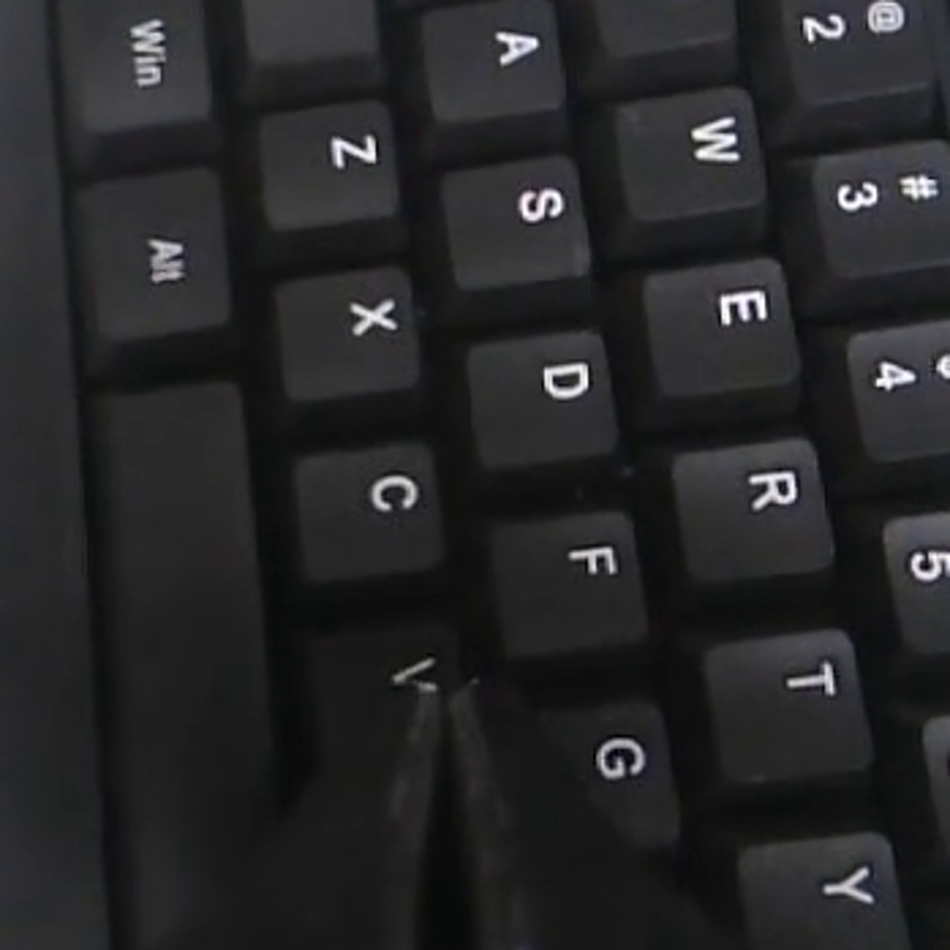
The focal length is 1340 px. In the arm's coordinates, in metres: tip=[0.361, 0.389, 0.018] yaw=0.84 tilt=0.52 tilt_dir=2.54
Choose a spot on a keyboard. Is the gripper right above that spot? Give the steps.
Keyboard: pixel (714, 311)
Going straight down, the gripper lands at: (447, 840)
Offset right in the image ≈ 0.026 m
Offset up in the image ≈ 0.053 m
Image right, in the arm's axes = (cos(yaw), sin(yaw)) = (cos(0.84), sin(0.84)) = (0.667, 0.745)
Image up, in the arm's axes = (-sin(yaw), cos(yaw)) = (-0.745, 0.667)
Move = offset right * image right + offset up * image up = 0.026 * (0.667, 0.745) + 0.053 * (-0.745, 0.667) = (-0.022, 0.055) m
Target = tip + move = (0.361, 0.389) + (-0.022, 0.055) = (0.339, 0.444) m
Distance to move = sqrt((-0.022)^2 + 0.055^2) = 0.059 m
Lined up (within 0.02 m)? 0.059 >= 0.02, so no
